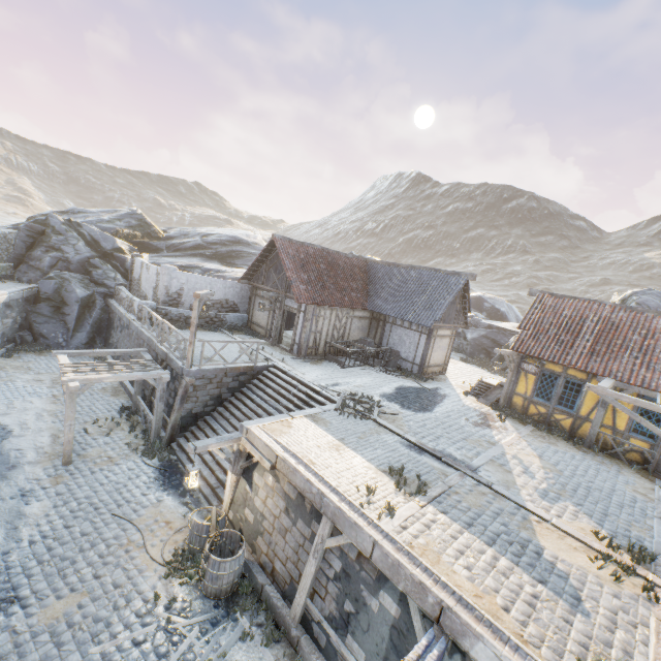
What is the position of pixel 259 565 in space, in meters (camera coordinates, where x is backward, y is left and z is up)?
(-8.49, 1.82, -6.04)

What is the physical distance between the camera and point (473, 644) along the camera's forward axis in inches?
194

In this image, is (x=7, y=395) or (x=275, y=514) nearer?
(x=275, y=514)

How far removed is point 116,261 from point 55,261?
11.3 feet

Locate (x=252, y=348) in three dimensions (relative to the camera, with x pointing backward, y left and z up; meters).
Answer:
(-16.70, 3.94, -0.91)

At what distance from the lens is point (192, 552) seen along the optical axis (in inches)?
342

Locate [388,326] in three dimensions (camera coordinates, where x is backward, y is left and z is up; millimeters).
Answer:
(-19859, -3506, 217)

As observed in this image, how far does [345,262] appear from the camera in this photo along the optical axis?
21062 mm

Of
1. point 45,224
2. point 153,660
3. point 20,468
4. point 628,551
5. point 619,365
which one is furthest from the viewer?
point 45,224

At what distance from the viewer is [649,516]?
9062 millimetres

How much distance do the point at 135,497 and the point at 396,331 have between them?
14.5m

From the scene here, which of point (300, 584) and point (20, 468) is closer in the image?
point (300, 584)

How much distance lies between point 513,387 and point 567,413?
2.20 metres

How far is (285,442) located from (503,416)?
1065cm

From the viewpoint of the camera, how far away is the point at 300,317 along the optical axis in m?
17.4

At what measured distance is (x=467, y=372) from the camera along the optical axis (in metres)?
22.1

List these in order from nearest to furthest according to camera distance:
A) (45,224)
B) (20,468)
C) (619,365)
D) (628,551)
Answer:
1. (628,551)
2. (20,468)
3. (619,365)
4. (45,224)

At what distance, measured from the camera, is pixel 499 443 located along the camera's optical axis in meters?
11.8

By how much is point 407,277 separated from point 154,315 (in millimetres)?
13950

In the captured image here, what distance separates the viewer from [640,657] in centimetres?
509

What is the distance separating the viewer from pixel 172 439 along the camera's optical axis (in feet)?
43.1

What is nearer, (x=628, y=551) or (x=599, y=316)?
(x=628, y=551)

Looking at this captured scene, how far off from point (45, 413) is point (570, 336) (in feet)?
73.8
